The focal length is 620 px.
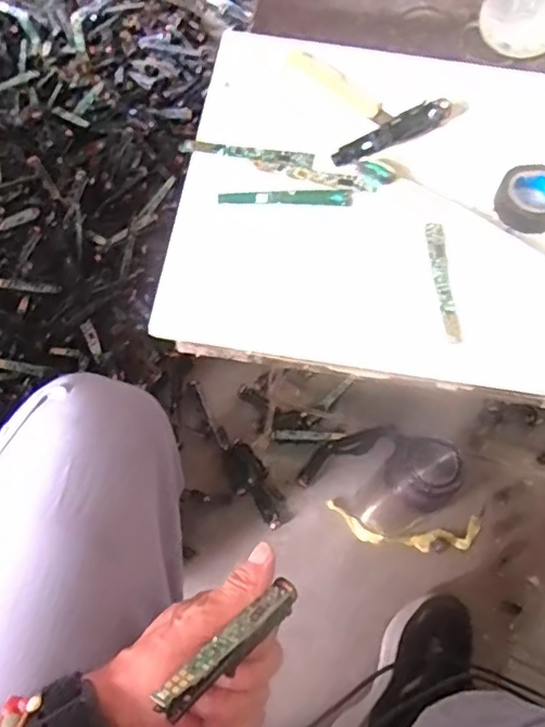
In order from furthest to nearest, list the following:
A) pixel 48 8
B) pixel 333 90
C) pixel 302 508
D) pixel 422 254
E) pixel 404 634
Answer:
1. pixel 48 8
2. pixel 302 508
3. pixel 404 634
4. pixel 333 90
5. pixel 422 254

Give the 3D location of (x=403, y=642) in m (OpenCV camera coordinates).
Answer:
(0.149, 0.320, 0.705)

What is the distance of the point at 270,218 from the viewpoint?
1.491ft

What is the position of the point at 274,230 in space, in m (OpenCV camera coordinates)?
(0.001, -0.098, 0.454)

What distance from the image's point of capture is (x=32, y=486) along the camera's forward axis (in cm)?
38.8

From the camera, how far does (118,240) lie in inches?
35.02

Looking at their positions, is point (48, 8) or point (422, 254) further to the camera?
point (48, 8)

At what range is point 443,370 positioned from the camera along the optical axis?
417mm

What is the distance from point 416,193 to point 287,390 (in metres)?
0.456

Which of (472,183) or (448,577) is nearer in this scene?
(472,183)

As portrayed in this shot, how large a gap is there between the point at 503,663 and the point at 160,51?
1055 mm

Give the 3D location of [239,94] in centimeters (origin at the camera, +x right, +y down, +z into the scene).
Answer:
(-2.7, -21.6, 49.8)

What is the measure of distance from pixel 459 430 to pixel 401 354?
1.562 feet

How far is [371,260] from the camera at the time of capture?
447mm

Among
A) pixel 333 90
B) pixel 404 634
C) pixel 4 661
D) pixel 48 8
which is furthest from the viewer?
pixel 48 8

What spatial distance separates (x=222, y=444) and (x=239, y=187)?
0.467 meters

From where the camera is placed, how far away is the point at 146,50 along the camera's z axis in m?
1.052

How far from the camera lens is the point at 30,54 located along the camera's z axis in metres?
1.031

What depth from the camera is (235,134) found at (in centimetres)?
48.1

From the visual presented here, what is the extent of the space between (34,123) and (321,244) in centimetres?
65.5

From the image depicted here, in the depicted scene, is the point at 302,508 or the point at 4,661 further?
the point at 302,508

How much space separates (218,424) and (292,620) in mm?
273

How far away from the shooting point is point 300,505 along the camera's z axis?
2.682 ft
